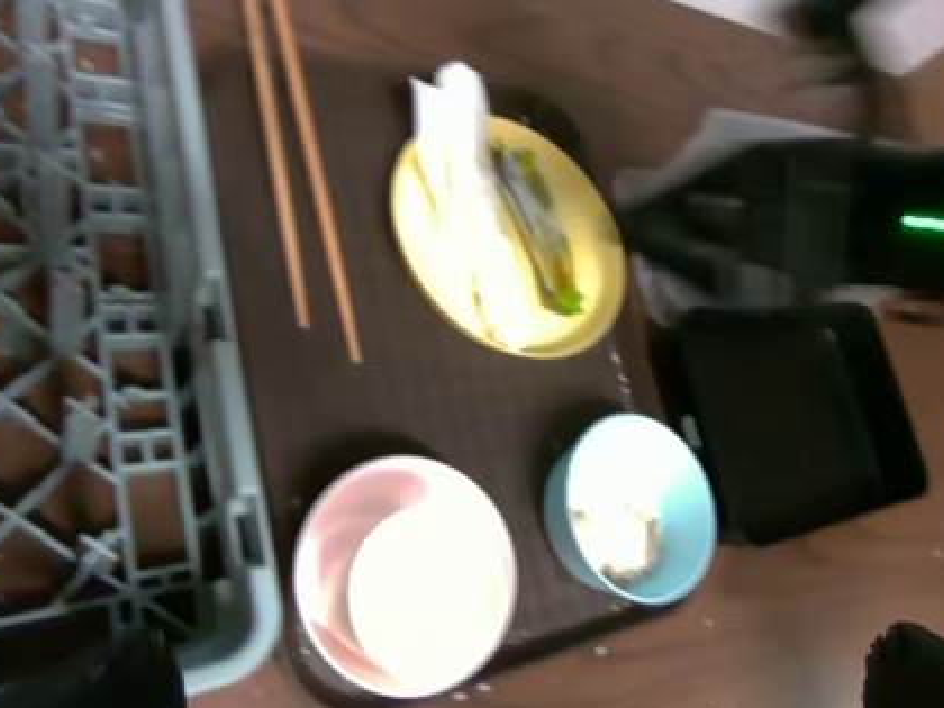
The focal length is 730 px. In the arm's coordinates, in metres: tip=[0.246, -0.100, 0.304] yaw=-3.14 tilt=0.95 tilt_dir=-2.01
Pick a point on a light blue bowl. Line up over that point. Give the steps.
Light blue bowl: pixel (630, 457)
Where the gripper would land: (206, 675)
Offset right in the picture ≈ 0.265 m
Offset up in the picture ≈ 0.148 m
Picture right, in the arm's axes = (cos(yaw), sin(yaw)) = (cos(-3.14), sin(-3.14)) = (-1.000, -0.002)
Picture up, in the arm's axes = (-sin(yaw), cos(yaw)) = (0.002, -1.000)
Move = offset right × picture right + offset up × picture up = 0.265 × (-1.000, -0.002) + 0.148 × (0.002, -1.000) = (-0.265, -0.149) m
Goal = tip + move = (0.246, -0.100) + (-0.265, -0.149) = (-0.019, -0.249) m
Length of the move = √((-0.265)² + (-0.149)²) = 0.304 m
Lined up before the move (within 0.02 m)? 0.304 ≥ 0.02, so no
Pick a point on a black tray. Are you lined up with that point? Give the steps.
Black tray: pixel (470, 405)
Where the gripper would land: (206, 675)
Offset right in the picture ≈ 0.151 m
Offset up in the picture ≈ 0.168 m
Picture right, in the arm's axes = (cos(yaw), sin(yaw)) = (cos(-3.14), sin(-3.14)) = (-1.000, -0.002)
Picture up, in the arm's axes = (-sin(yaw), cos(yaw)) = (0.002, -1.000)
Move = offset right × picture right + offset up × picture up = 0.151 × (-1.000, -0.002) + 0.168 × (0.002, -1.000) = (-0.151, -0.168) m
Goal = tip + move = (0.246, -0.100) + (-0.151, -0.168) = (0.095, -0.268) m
Length of the move = √((-0.151)² + (-0.168)²) = 0.226 m
Lined up (within 0.02 m)? 0.226 ≥ 0.02, so no
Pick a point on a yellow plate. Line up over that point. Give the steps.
Yellow plate: pixel (560, 336)
Where the gripper would land: (206, 675)
Offset right in the picture ≈ 0.216 m
Offset up in the picture ≈ 0.232 m
Picture right, in the arm's axes = (cos(yaw), sin(yaw)) = (cos(-3.14), sin(-3.14)) = (-1.000, -0.002)
Picture up, in the arm's axes = (-sin(yaw), cos(yaw)) = (0.002, -1.000)
Move = offset right × picture right + offset up × picture up = 0.216 × (-1.000, -0.002) + 0.232 × (0.002, -1.000) = (-0.216, -0.232) m
Goal = tip + move = (0.246, -0.100) + (-0.216, -0.232) = (0.030, -0.332) m
Length of the move = √((-0.216)² + (-0.232)²) = 0.317 m
Lined up before the move (within 0.02 m)? 0.317 ≥ 0.02, so no
